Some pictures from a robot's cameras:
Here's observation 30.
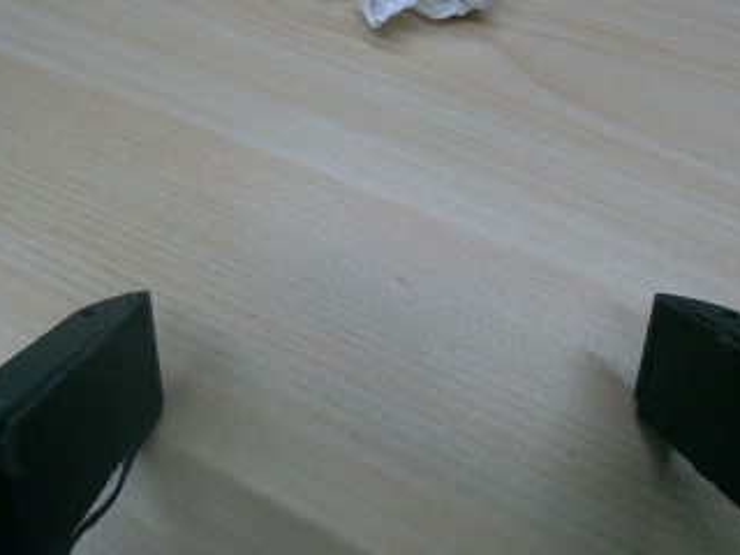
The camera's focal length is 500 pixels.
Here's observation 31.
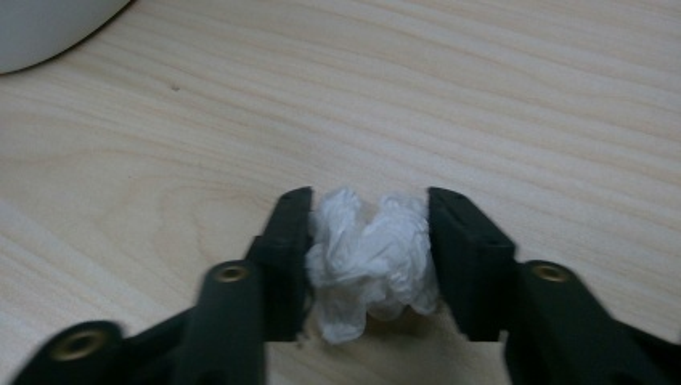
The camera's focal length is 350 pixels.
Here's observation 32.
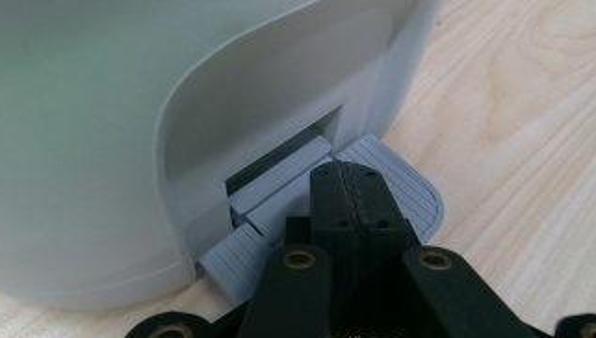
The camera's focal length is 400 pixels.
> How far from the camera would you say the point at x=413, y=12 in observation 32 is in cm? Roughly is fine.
10
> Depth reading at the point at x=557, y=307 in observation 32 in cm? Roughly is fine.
11
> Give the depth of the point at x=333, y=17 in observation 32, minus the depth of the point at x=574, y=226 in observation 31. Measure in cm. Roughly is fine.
-3
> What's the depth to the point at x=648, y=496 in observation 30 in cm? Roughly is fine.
9
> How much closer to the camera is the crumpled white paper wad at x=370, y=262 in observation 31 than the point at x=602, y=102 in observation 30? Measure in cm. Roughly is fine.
6
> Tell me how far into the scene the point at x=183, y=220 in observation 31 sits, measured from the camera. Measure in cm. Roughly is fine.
12
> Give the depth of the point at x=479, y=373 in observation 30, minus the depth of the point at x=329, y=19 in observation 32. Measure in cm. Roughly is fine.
2
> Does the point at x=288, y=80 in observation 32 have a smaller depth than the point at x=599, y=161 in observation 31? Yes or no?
yes
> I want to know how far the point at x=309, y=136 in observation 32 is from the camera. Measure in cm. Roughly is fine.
13
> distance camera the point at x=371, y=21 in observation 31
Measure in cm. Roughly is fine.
15
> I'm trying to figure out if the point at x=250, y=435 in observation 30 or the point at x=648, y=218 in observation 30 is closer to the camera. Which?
point at x=250, y=435 in observation 30
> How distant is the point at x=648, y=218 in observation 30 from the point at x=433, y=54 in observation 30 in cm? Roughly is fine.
7
